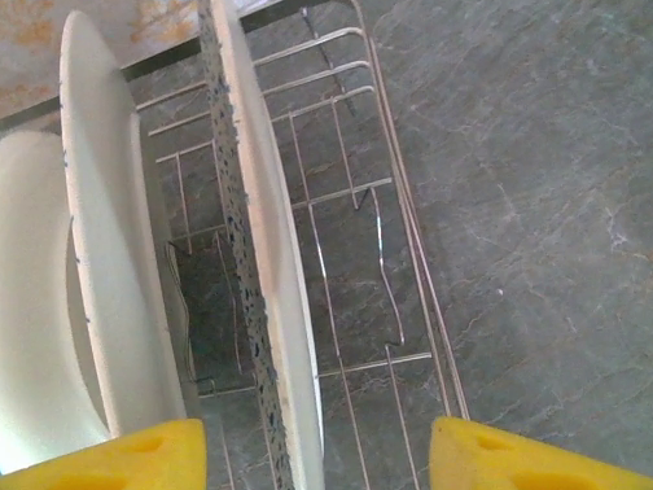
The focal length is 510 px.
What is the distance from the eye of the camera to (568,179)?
30.9 cm

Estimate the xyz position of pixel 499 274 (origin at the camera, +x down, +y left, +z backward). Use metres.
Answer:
(0.018, -0.107, -0.316)

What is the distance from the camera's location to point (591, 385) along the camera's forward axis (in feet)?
0.968

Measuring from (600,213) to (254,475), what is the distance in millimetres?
282

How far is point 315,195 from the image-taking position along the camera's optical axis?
1.165 ft

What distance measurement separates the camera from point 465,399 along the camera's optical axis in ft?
1.029

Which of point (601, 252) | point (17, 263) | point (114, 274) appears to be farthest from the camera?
point (601, 252)

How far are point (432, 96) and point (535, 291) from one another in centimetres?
14.2

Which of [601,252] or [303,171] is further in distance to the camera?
[303,171]

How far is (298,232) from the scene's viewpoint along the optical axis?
1.167 ft

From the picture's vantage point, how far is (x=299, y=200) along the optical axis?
358 millimetres

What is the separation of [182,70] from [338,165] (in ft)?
0.500

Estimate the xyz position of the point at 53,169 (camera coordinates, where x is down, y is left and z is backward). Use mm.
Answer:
(-35, 125, -228)

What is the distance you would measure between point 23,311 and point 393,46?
0.918ft

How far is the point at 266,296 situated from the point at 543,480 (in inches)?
2.22

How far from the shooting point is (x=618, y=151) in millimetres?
303

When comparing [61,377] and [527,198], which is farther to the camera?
[527,198]

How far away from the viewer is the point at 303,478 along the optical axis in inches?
4.27

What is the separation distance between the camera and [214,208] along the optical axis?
1.234 ft

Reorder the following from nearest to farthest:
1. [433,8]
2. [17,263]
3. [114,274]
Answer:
[114,274]
[17,263]
[433,8]

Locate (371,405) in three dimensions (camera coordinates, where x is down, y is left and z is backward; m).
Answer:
(0.105, -0.029, -0.331)

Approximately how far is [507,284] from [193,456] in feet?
0.873

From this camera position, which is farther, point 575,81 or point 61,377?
point 575,81
